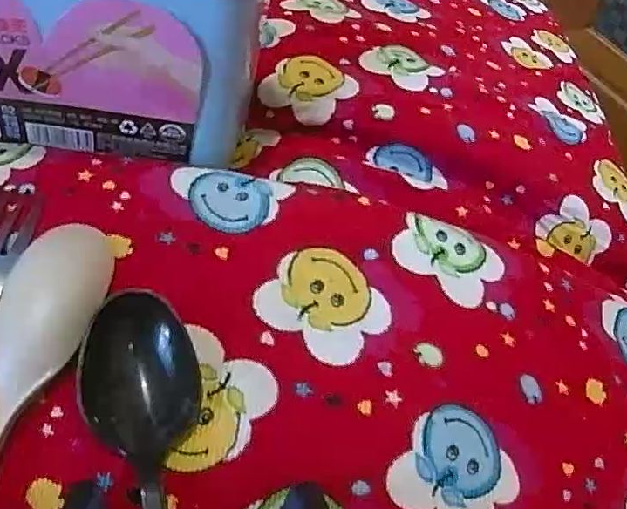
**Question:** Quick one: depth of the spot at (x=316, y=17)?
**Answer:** The spot at (x=316, y=17) sits about 25.3 centimeters away.

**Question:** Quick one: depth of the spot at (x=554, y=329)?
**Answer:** The spot at (x=554, y=329) sits about 17.2 centimeters away.

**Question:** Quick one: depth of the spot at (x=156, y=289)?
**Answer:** The spot at (x=156, y=289) sits about 14.4 centimeters away.

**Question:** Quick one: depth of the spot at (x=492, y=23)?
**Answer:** The spot at (x=492, y=23) sits about 32.0 centimeters away.

